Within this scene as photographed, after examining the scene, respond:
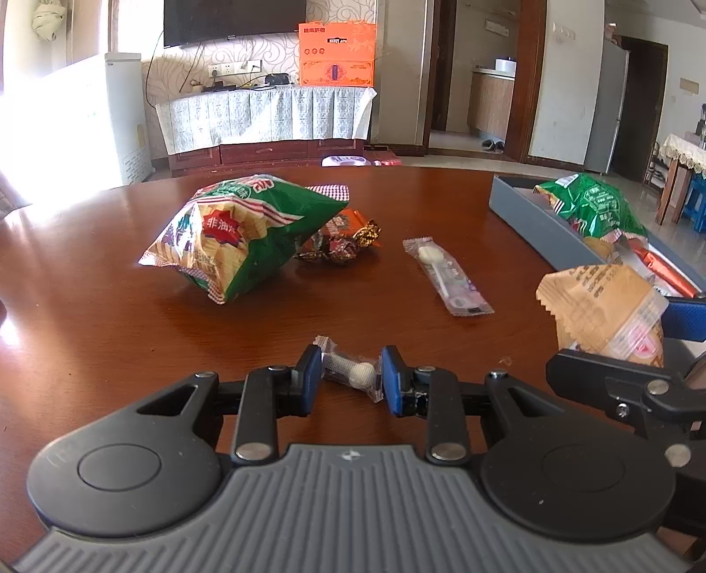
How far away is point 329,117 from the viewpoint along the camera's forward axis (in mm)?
1687

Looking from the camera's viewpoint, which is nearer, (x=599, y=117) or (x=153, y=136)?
(x=153, y=136)

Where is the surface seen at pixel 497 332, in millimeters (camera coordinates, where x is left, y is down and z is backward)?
(-98, 38, -204)

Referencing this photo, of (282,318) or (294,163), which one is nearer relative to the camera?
(282,318)

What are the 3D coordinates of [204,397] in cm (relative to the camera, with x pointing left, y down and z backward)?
(4.4, 3.6, -8.5)

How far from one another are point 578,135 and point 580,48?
91.1cm

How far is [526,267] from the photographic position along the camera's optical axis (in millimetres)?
270

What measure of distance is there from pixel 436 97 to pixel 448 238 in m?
3.728

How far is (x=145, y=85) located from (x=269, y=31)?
0.921 metres

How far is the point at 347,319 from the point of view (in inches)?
8.30

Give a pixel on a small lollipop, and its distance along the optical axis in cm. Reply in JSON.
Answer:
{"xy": [353, 373], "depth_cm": 15.8}

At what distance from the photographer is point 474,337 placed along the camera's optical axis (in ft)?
0.657

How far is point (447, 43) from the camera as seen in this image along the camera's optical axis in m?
2.880

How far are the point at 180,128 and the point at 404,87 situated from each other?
1.501m

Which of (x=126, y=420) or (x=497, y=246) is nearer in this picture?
(x=126, y=420)

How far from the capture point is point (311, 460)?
5.7 cm

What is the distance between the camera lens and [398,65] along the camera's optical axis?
1907mm

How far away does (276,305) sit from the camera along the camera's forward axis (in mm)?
219
